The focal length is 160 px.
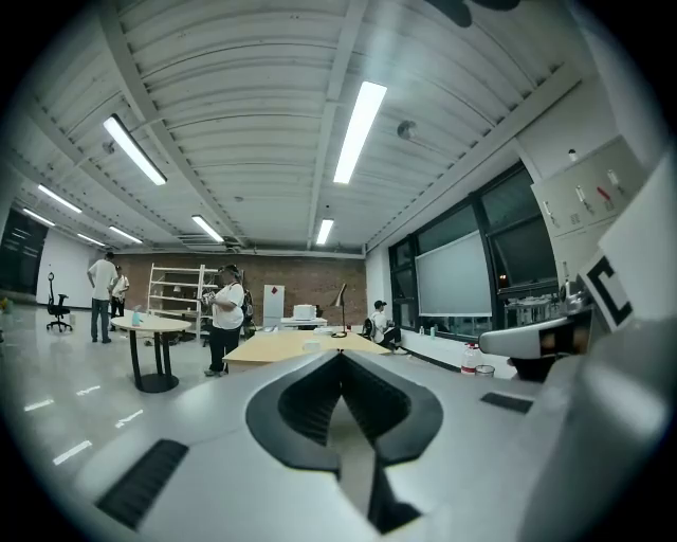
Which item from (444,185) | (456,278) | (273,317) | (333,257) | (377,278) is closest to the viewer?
(444,185)

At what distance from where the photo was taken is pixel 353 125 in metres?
1.12

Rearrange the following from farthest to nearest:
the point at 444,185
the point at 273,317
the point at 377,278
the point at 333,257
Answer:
1. the point at 333,257
2. the point at 377,278
3. the point at 273,317
4. the point at 444,185

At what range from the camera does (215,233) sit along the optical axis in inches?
116.68

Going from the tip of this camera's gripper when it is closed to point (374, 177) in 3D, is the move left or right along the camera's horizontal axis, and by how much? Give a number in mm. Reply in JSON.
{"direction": "right", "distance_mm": 542}

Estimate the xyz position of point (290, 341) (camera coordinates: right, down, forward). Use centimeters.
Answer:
(-40.7, 59.5, 126.0)

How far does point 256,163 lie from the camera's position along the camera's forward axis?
1828mm

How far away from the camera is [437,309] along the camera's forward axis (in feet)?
8.99

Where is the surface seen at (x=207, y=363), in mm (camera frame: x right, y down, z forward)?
(-2236, 1588, 2065)

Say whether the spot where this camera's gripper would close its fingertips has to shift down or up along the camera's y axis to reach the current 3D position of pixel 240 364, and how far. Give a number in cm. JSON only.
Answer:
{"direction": "down", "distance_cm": 44.8}

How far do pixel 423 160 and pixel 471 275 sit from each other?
1861 millimetres

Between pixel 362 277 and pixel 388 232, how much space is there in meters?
1.97

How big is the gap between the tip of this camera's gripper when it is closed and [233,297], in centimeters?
210.1

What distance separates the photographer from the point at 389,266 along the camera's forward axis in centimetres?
429.3

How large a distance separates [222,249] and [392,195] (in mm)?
4776

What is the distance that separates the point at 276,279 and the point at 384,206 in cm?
357.2

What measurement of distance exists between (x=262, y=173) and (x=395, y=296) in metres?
3.96

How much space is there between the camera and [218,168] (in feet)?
5.84

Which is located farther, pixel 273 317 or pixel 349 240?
pixel 349 240

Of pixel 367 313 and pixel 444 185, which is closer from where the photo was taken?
pixel 444 185

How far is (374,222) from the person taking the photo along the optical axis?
11.915ft

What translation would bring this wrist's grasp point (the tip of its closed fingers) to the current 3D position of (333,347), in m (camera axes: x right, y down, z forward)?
(-0.044, 0.508, 0.995)

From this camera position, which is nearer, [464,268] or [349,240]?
[464,268]

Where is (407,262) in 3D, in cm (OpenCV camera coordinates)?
(163.7, -21.2, 362.6)

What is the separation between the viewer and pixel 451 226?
2522mm

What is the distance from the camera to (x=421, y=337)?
2820mm

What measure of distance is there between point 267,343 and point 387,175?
2592 millimetres
